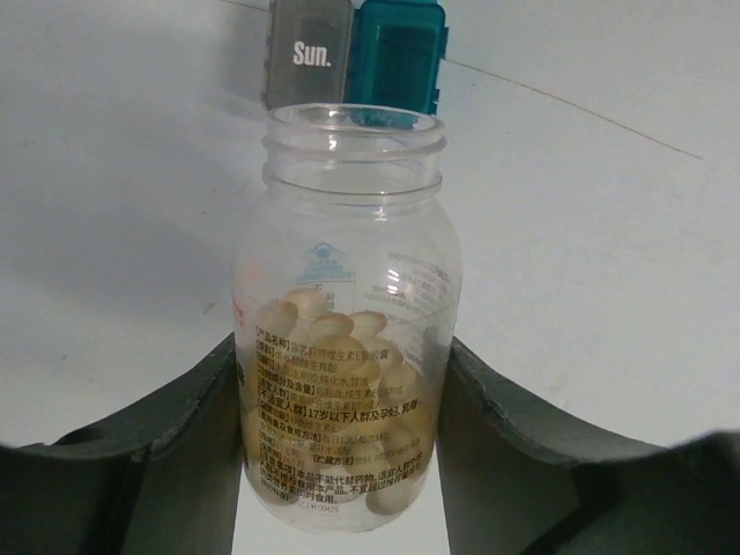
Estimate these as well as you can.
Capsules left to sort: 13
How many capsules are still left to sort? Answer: 13 capsules
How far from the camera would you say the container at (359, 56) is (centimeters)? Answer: Somewhere near 16.4cm.
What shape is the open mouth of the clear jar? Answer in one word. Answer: Round
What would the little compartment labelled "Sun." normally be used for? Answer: It is normally used to hold the pills someone needs to take on Sunday.
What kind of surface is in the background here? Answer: A plain, whitish flat surface
